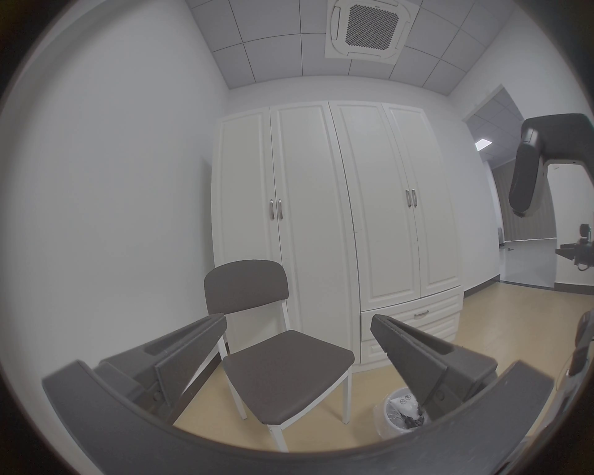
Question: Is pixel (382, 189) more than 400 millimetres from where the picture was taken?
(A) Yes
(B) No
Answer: A

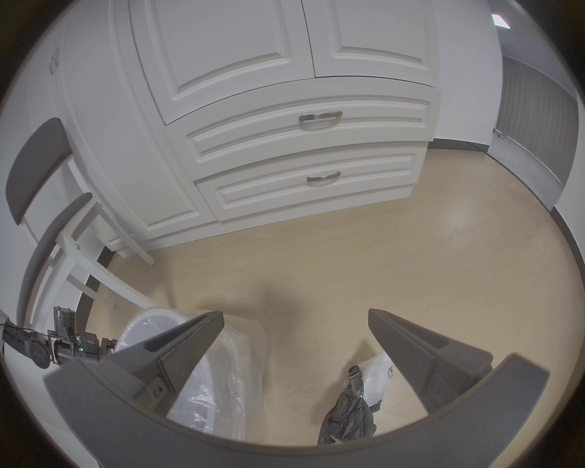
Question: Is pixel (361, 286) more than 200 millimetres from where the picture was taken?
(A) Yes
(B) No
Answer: A

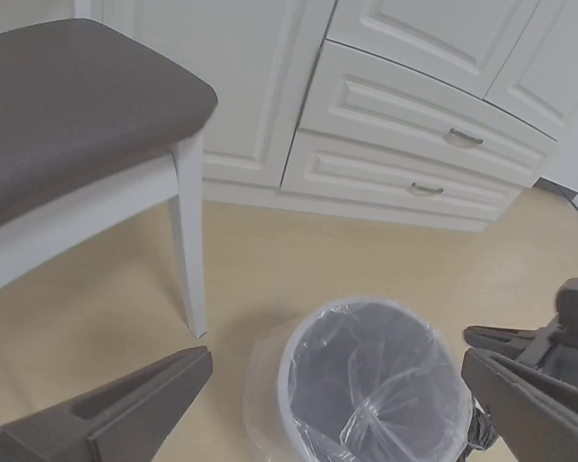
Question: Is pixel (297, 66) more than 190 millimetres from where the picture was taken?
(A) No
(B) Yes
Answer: B

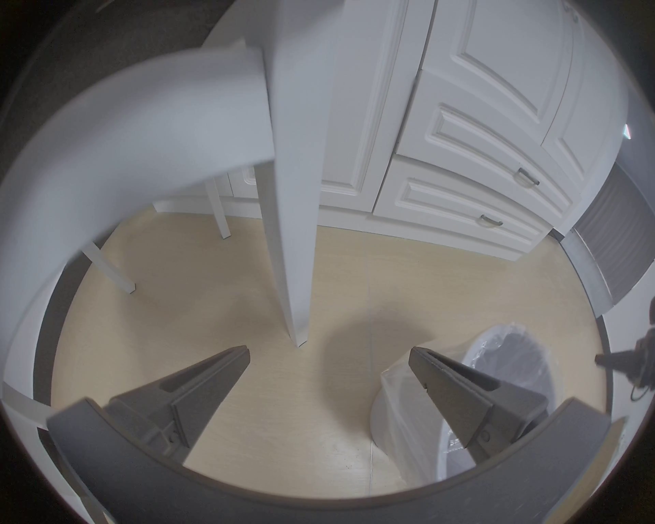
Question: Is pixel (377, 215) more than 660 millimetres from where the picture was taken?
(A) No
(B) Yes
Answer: A

